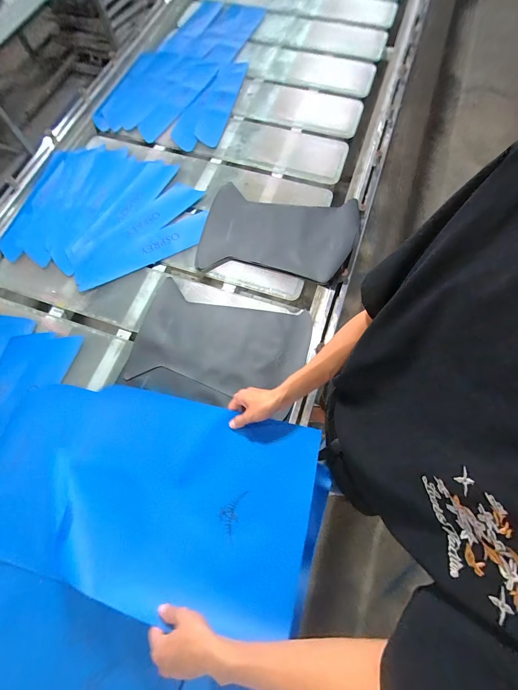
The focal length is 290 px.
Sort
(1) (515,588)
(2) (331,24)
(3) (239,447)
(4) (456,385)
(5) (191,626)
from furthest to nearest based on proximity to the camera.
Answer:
(2) (331,24), (3) (239,447), (5) (191,626), (4) (456,385), (1) (515,588)

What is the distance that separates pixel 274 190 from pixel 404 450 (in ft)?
3.03

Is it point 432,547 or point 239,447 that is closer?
point 432,547

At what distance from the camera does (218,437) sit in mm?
622

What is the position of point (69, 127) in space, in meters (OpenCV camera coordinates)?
(-0.674, -0.776, 1.026)

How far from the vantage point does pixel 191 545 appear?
21.52 inches

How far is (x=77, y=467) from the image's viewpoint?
63.8cm

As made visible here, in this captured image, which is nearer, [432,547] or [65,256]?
[432,547]

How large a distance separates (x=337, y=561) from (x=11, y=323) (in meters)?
1.53

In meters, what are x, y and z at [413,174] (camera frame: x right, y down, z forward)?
(1.190, -1.316, 2.220)

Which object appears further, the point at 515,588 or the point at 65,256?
the point at 65,256

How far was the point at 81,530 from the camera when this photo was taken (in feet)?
1.89

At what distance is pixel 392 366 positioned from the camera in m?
0.37

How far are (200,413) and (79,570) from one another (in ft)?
1.16

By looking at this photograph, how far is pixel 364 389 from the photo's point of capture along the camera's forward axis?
0.43 metres

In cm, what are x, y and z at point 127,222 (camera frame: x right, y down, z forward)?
(-42.5, -39.6, 93.2)

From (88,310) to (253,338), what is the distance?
497mm

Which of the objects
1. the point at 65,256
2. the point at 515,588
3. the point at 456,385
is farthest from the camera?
the point at 65,256

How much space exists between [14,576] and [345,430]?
780mm

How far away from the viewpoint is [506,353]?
224 mm

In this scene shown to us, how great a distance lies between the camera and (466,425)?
251 mm

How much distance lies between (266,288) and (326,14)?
1549 mm

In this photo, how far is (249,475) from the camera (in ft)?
1.93
